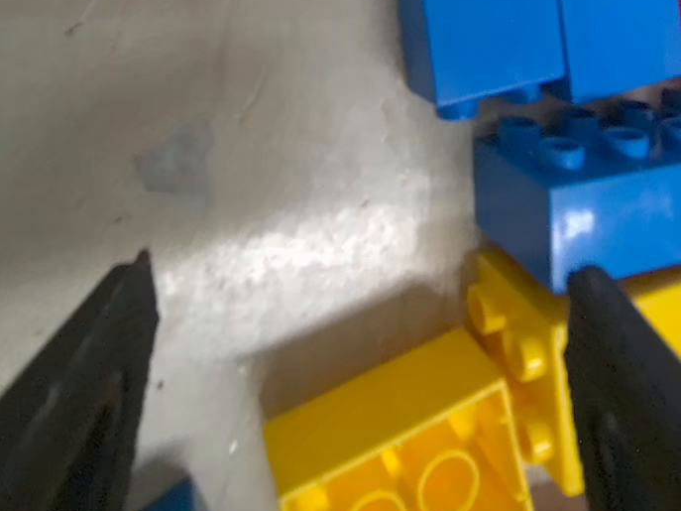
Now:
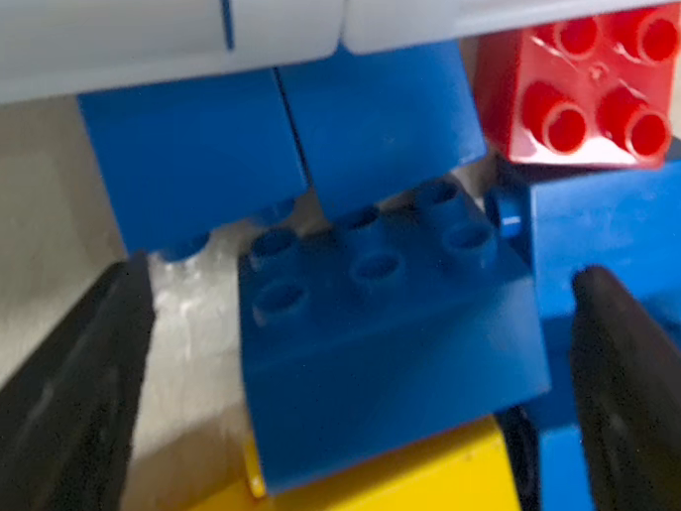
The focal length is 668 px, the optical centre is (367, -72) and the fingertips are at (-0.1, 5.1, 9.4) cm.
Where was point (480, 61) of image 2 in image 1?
out of view
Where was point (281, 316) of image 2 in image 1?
[566, 156]
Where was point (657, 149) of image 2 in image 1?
out of view
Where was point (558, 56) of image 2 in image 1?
out of view
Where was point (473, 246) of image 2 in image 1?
out of view
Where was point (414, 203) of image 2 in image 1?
[619, 108]
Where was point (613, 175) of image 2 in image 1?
out of view
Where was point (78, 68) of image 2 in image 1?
out of view
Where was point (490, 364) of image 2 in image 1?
out of view
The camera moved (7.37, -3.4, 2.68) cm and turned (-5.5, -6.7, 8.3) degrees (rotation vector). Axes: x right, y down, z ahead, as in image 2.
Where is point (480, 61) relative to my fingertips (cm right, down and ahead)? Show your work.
In image 1: out of view, so can't triangulate
Estimated depth ~ 13.2 cm
Right of the camera ~ 2.2 cm
Down from the camera ~ 2.4 cm
From the fingertips = (right, down, depth) - fingertips = (2.2, 2.4, 13.2) - (-0.1, 5.1, 9.4) = (2.3, -2.7, 3.8) cm
Between the fingers? no
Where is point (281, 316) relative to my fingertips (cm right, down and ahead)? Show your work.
In image 1: (566, 156)
Lens distortion: small
Corrected for the turn = (566, 156) rotated by (5.5, 6.7, -8.3) degrees = (675, 58)
Shift in x = 675 - 281 = 394 px
Pixels from centre = 675 - 367 = 308 px
Depth = (focal length * move right - pixels from centre * move ahead) / shift = (668 * 7.37 - 308 * 2.68) / 394 = (4923.16 - 825.44) / 394 = 4097.72 / 394 = 10.4 cm
Right of the camera ~ -1.3 cm
Down from the camera ~ 5.6 cm
From the fingertips = (right, down, depth) - fingertips = (-1.3, 5.6, 10.4) - (-0.1, 5.1, 9.4) = (-1.2, 0.5, 1.0) cm
Between the fingers? maybe
